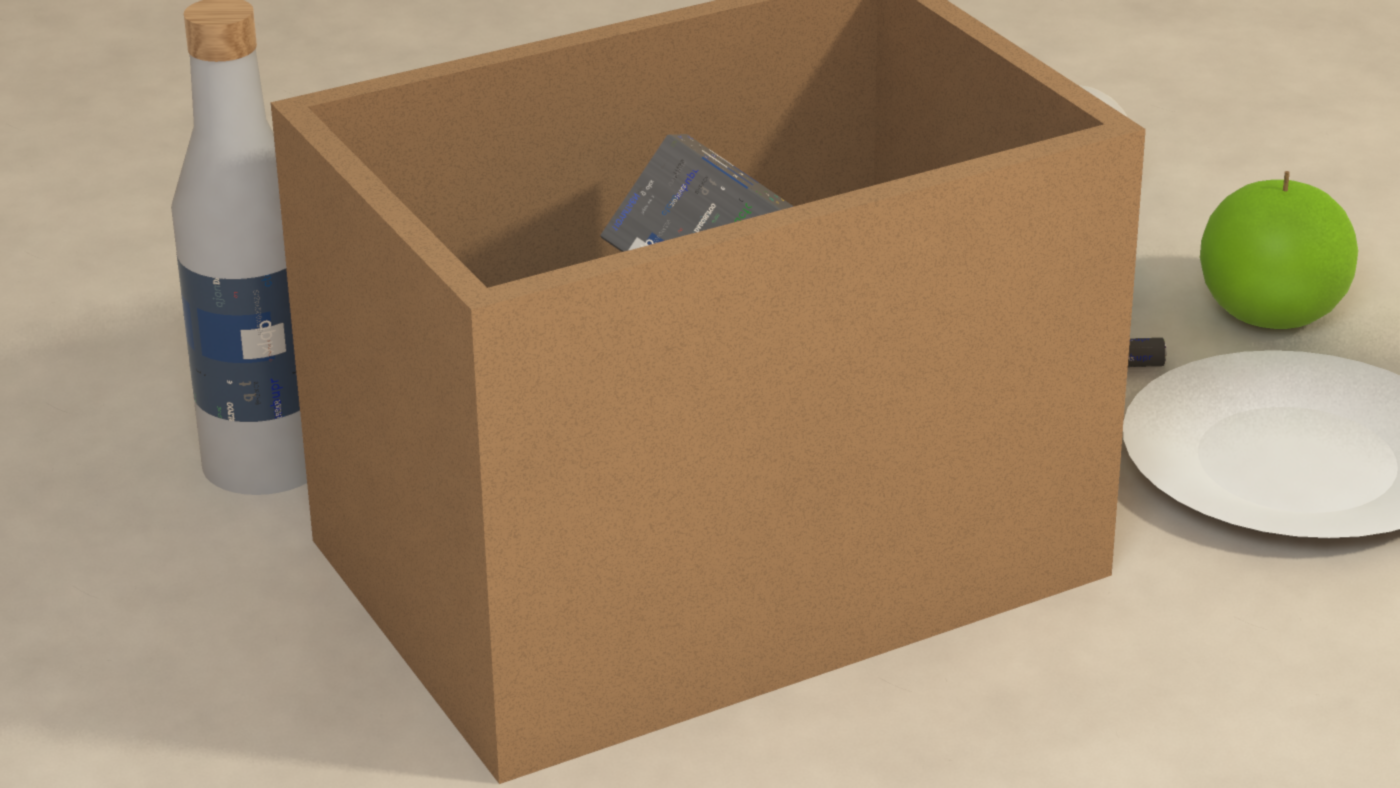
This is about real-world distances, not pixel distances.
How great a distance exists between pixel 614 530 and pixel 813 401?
9.6 centimetres

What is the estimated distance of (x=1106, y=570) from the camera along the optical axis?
1.292 metres

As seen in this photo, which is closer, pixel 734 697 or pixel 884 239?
pixel 884 239

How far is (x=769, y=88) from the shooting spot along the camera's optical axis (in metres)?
1.318

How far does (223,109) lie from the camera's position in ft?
4.171

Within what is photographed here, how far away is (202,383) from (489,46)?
19.79 inches

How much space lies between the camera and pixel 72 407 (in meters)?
1.427

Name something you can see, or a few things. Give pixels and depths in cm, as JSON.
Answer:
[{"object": "bottle", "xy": [235, 264], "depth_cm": 129.5}]

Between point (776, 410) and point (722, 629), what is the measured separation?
0.101 m

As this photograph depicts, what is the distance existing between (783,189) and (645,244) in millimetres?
192

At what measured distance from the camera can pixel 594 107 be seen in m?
1.276

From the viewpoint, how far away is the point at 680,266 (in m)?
1.098

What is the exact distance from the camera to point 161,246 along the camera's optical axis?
5.144 ft

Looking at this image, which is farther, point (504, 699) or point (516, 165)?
point (516, 165)

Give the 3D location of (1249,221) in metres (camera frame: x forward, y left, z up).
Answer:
(1.443, -0.272, 0.085)

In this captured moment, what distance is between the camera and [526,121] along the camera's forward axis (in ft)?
4.142

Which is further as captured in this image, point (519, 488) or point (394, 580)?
point (394, 580)

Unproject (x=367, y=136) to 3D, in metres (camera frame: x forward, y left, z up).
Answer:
(1.227, 0.140, 0.108)
